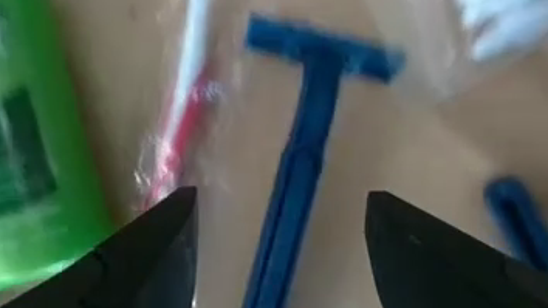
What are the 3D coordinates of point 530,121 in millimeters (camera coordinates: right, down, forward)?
(66, -9, 134)

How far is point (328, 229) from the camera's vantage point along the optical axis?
139 millimetres

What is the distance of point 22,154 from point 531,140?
0.13 m

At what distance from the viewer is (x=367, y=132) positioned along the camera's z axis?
0.14 meters

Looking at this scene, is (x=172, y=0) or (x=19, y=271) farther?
(x=172, y=0)

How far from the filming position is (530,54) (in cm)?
13.5

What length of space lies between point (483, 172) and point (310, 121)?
4.7cm

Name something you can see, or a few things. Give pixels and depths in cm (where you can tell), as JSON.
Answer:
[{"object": "clear packet", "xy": [203, 22]}, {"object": "green bottle", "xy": [0, 146], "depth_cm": 12.0}]

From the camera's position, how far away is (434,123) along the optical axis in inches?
5.38

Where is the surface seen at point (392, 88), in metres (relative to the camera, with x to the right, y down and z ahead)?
(0.032, -0.018, 0.138)

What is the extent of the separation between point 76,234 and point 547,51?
0.13 m

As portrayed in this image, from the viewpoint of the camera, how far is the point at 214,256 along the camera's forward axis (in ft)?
0.47

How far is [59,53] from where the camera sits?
128mm

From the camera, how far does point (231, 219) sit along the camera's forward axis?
0.14 m

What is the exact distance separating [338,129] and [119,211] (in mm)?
67

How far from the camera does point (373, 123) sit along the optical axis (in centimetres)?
13.8
